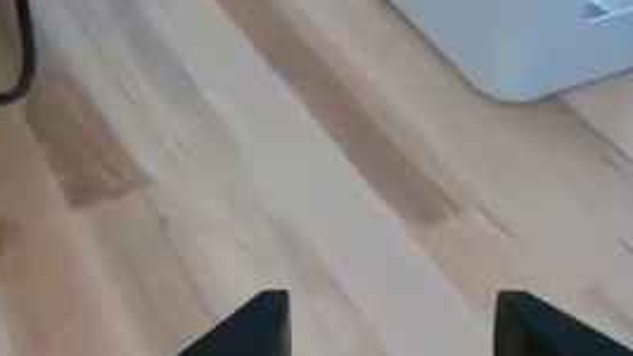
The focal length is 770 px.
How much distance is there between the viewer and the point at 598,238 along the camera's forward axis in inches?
14.13

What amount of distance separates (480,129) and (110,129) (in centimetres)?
19.3

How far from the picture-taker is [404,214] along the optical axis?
364 mm

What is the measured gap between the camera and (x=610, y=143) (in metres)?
0.41

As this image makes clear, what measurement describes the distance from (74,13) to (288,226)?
0.691ft

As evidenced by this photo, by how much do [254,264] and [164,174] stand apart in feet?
0.23

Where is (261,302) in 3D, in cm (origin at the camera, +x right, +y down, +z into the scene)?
(-0.7, 1.7, 10.2)

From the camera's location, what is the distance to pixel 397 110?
1.367ft

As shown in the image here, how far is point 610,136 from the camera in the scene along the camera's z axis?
409 millimetres

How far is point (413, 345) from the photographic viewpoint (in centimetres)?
31.4

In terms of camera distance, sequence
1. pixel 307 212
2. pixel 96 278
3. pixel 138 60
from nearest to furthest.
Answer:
pixel 96 278, pixel 307 212, pixel 138 60

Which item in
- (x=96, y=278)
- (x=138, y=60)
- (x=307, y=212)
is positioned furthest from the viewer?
(x=138, y=60)

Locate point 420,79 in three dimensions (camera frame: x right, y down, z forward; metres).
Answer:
(0.059, -0.055, 0.436)

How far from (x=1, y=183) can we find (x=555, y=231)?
263 mm

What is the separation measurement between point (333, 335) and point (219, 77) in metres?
0.18

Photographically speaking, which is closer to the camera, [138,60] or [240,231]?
[240,231]

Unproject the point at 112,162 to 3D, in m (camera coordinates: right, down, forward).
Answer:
(-0.100, -0.007, 0.379)

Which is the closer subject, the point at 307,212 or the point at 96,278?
the point at 96,278

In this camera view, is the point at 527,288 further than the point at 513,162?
No

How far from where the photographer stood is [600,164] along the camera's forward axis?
394mm

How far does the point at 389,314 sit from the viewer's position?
32.3cm

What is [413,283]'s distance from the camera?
33.6 centimetres

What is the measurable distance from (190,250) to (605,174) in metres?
0.21
